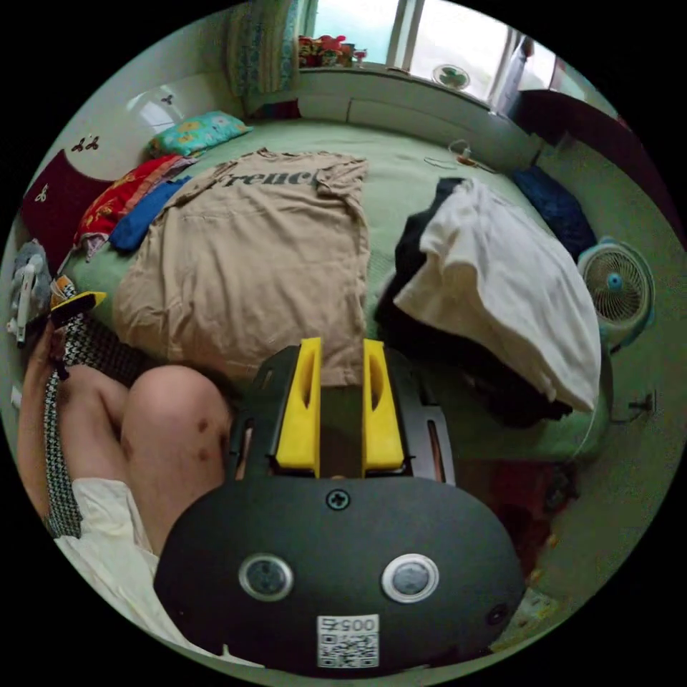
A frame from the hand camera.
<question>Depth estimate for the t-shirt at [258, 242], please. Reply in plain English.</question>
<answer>Around 31.8 cm.</answer>
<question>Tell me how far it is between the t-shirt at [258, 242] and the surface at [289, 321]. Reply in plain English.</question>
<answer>Looks like 18.6 cm.</answer>
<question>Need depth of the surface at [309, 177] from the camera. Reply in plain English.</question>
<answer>Roughly 41.3 cm.</answer>
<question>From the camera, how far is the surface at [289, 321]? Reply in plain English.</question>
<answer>Looks like 26.5 cm.</answer>
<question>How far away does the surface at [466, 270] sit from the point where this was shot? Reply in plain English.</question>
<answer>I'd say 12.4 cm.</answer>
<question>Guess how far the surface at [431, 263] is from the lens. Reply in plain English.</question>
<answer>15.5 cm from the camera.</answer>
